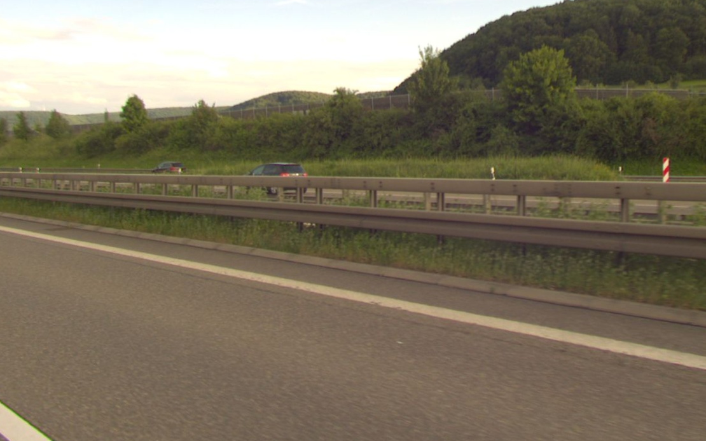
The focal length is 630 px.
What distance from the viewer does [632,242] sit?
6.40 metres

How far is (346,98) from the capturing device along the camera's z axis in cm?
6725

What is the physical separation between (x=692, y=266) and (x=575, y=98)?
1893 inches

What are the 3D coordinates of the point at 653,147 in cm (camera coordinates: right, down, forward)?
(2126, -494, 4280)

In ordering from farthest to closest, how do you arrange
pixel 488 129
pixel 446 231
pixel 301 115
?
pixel 301 115
pixel 488 129
pixel 446 231

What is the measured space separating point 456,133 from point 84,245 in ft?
143

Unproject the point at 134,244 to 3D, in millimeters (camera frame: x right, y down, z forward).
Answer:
(-4058, 399, 12512)

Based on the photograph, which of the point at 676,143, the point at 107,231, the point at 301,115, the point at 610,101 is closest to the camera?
the point at 107,231

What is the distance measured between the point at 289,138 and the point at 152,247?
2219 inches

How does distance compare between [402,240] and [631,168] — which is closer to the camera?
[402,240]

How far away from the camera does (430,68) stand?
2270 inches

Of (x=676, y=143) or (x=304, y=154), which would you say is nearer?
(x=676, y=143)

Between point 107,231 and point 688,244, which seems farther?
point 107,231

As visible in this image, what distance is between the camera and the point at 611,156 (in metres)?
45.1

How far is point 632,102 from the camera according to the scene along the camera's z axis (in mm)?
43786

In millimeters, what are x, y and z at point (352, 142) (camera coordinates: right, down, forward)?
(20, -7547, 62588)

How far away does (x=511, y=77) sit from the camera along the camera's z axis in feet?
169

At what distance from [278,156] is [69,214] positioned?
52461 mm

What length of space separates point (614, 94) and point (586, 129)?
10.4m

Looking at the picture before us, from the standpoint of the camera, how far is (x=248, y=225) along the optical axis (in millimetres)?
12096

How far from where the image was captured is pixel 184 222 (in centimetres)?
1328

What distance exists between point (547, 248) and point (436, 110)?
5056 centimetres

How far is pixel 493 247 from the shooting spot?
8176 mm
